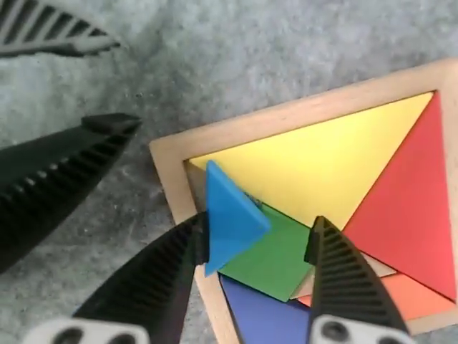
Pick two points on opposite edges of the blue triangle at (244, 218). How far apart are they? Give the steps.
Real size ≈ 2.2 cm
Opposite edges: (209, 218), (267, 218)
Size in pixels = 267 − 209 = 58 px
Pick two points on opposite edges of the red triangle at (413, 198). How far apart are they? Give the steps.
Real size ≈ 3.7 cm
Opposite edges: (361, 203), (447, 195)
Size in pixels = √((447 − 361)² + (203 − 195)²) = 86 px
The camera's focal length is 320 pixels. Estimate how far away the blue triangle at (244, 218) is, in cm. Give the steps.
Depth = focal length × real size / size in pixels = 320 × 2.2 / 58 = 12.1 cm
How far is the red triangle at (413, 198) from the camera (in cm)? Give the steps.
Depth = focal length × real size / size in pixels = 320 × 3.7 / 86 = 13.8 cm
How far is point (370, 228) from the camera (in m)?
0.138
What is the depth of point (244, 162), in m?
0.130
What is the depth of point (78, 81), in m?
0.127
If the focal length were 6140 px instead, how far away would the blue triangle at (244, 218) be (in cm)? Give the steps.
Depth = focal length × real size / size in pixels = 6140 × 2.2 / 58 = 232.9 cm
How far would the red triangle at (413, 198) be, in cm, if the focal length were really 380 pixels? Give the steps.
Depth = focal length × real size / size in pixels = 380 × 3.7 / 86 = 16.3 cm
